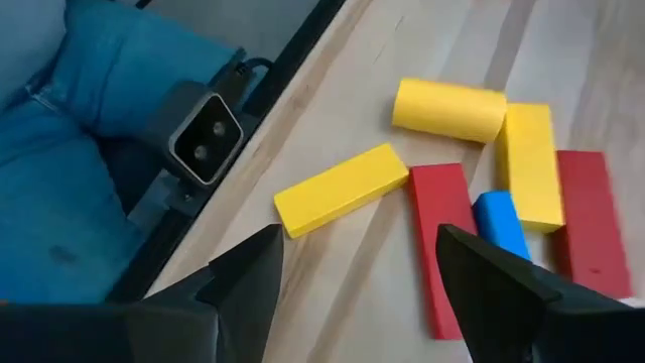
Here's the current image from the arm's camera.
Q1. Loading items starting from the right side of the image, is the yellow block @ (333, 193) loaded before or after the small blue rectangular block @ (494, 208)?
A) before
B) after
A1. B) after

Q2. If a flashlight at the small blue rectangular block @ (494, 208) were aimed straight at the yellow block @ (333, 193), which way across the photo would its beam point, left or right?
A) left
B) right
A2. A) left

